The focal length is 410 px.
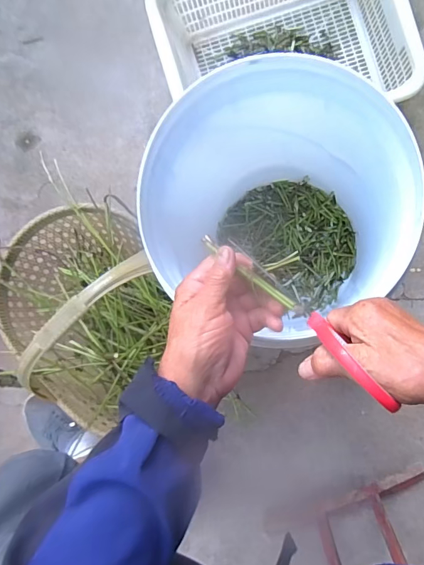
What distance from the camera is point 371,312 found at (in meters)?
0.305

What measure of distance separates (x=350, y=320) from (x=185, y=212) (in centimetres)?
35.9

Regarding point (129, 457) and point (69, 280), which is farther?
point (69, 280)

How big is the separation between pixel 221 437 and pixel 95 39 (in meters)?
0.832

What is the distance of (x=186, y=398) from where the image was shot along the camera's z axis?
31.2cm

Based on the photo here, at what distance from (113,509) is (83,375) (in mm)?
449

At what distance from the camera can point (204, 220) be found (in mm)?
702

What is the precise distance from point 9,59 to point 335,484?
1.061 metres

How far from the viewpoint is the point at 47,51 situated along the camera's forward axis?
931 millimetres

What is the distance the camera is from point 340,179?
2.184 ft

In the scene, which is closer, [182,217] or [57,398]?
[182,217]

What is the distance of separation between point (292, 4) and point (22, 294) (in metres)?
0.754

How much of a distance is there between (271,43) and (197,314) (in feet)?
2.242

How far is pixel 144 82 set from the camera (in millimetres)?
870

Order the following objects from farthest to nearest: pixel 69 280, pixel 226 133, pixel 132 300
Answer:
pixel 69 280
pixel 132 300
pixel 226 133

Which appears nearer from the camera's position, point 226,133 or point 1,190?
point 226,133

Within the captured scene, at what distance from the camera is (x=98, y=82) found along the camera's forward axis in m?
0.900

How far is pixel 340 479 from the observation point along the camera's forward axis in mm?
716

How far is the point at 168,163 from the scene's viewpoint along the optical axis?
0.514 m

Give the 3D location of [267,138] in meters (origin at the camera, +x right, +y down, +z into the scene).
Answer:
(0.087, -0.213, 0.621)

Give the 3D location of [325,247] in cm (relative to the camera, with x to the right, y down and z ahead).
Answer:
(21.3, -6.4, 74.3)

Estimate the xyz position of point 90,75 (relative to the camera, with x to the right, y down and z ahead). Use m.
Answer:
(-0.234, -0.413, 0.905)

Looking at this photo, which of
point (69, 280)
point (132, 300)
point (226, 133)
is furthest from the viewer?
point (69, 280)
